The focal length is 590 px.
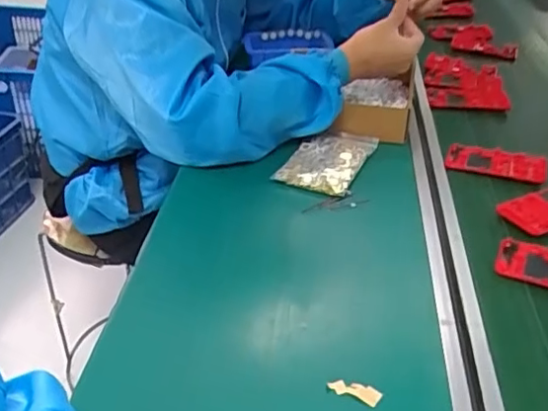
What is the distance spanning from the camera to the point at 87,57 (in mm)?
803

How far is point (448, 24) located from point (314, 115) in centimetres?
82.5

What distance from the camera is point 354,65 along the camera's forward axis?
94.9 centimetres

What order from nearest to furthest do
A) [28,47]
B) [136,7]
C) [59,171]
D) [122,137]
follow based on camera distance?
[136,7] < [122,137] < [59,171] < [28,47]

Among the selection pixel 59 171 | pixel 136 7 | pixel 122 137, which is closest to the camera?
pixel 136 7

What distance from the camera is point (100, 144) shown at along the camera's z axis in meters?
0.903

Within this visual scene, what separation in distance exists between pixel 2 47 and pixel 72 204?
1817 mm

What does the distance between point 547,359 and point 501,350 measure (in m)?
0.047

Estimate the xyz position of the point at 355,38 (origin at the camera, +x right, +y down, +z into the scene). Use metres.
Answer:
(0.117, -0.239, 0.852)

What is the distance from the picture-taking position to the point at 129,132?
876 millimetres

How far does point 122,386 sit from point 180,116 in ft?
2.462

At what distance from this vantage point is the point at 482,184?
77.4 cm

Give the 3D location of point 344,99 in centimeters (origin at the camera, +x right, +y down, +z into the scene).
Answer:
(10.1, -15.4, 86.2)

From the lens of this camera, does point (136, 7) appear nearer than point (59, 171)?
Yes

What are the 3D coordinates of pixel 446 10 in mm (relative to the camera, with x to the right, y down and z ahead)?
(422, -477, 1466)

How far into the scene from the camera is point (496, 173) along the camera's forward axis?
2.530ft

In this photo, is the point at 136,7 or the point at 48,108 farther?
the point at 48,108

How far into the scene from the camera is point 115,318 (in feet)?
3.962

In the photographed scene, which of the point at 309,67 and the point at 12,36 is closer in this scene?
the point at 309,67

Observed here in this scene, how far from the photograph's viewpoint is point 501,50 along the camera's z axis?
120.8 centimetres

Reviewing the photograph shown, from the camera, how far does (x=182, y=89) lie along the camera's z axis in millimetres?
745

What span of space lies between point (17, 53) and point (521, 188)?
232.1cm

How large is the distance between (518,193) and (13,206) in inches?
62.80
